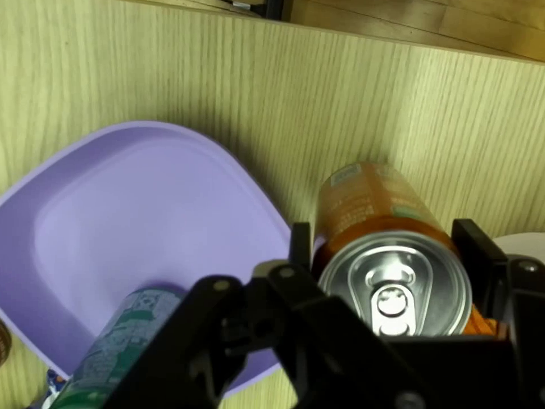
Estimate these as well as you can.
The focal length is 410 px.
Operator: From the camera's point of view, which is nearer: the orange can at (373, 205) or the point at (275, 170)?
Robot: It's the orange can at (373, 205).
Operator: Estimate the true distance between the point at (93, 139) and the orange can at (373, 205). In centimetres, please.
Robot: roughly 15.4cm
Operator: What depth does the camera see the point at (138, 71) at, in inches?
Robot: It's roughly 9.6in from the lens.
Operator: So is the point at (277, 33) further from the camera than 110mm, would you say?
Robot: yep
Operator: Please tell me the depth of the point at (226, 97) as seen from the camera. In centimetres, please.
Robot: Roughly 24.5cm.
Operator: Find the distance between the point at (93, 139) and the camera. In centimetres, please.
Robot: Estimated at 22.7cm.
